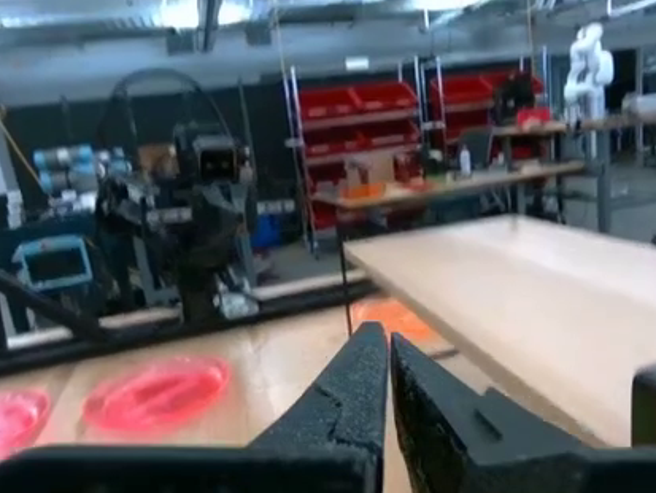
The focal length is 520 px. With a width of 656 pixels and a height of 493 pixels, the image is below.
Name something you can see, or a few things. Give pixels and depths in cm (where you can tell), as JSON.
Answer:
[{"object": "orange plate", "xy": [394, 317]}, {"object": "light-wood shelf", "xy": [536, 307], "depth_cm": 29.1}]

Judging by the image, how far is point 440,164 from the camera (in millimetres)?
3474

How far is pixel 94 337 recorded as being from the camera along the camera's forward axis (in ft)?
2.31

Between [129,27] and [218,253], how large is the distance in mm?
4484

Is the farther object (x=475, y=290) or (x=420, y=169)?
(x=420, y=169)

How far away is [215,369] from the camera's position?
609 millimetres

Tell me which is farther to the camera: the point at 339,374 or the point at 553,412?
the point at 553,412

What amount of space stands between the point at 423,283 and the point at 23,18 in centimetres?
502.8

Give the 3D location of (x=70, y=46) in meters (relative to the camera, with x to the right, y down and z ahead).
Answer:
(-2.227, -1.724, 4.434)

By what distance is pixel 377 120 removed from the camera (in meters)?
4.03

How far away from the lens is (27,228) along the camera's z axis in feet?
7.79

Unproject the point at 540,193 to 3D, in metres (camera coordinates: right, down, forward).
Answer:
(1.668, -0.416, 4.015)

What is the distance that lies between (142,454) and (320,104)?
406.7 centimetres

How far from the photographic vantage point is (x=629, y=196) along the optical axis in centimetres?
344.3

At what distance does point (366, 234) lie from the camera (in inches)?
120.69

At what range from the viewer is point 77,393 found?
0.60 m

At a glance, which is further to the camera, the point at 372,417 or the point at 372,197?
the point at 372,197

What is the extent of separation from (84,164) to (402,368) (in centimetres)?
273.8
